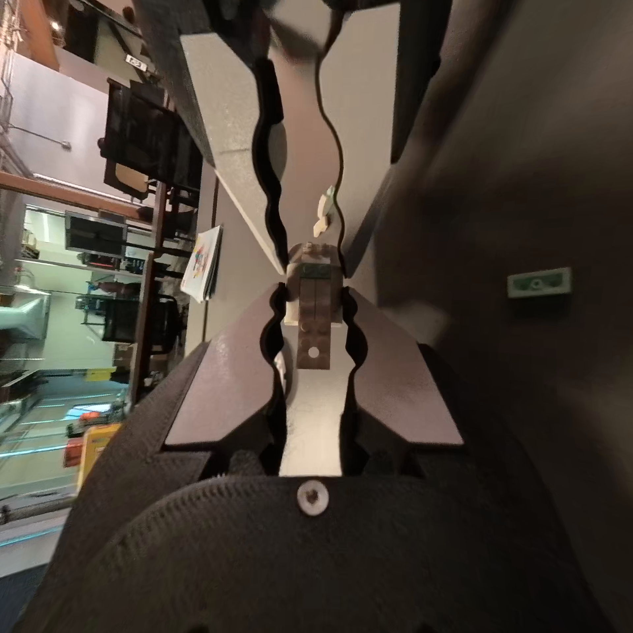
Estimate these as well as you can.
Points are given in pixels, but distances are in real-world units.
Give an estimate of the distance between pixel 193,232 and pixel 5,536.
It's about 475.6 centimetres.
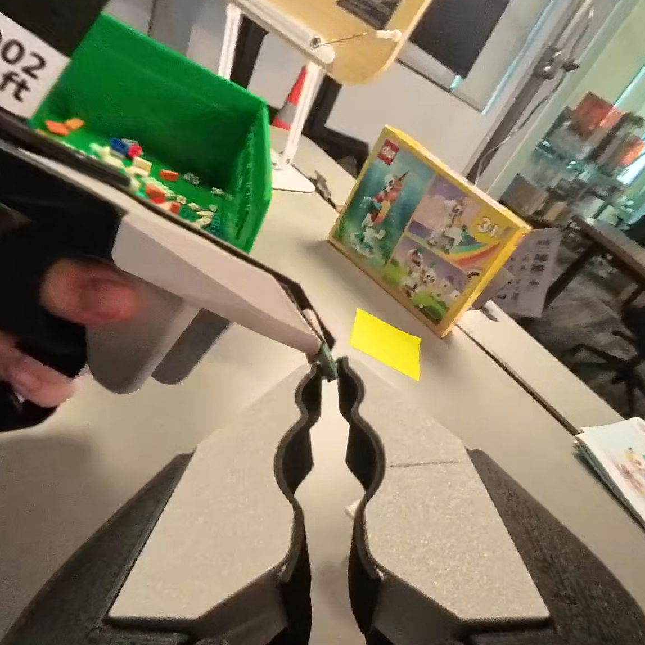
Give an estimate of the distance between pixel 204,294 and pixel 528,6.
It's about 557.1 centimetres.
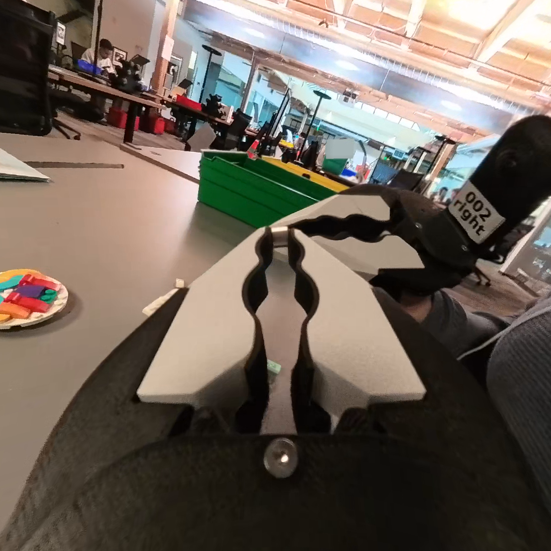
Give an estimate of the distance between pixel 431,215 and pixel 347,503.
It's about 21.6 centimetres.
